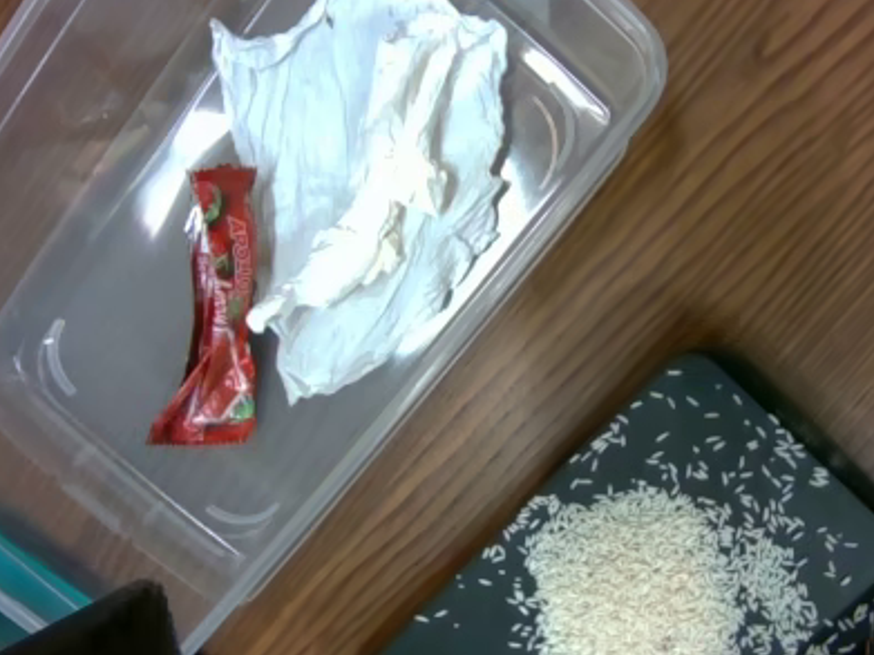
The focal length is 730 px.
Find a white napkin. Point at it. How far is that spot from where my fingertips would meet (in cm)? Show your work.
Where the fingertips would meet: pixel (517, 623), depth ≈ 9.5 cm
White napkin: pixel (363, 92), depth ≈ 32.4 cm
Ahead = object depth - fingertip depth = 32.4 - 9.5 = 22.9 cm
Right of the fingertips ≈ -7.0 cm
Down from the fingertips ≈ -15.3 cm
Total distance = sqrt(ahead^2 + right^2 + down^2) = sqrt(22.9^2 + (-7.0)^2 + (-15.3)^2) = 28.4 cm
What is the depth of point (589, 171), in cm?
33.0
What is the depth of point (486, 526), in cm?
36.6
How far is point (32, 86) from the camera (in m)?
0.259
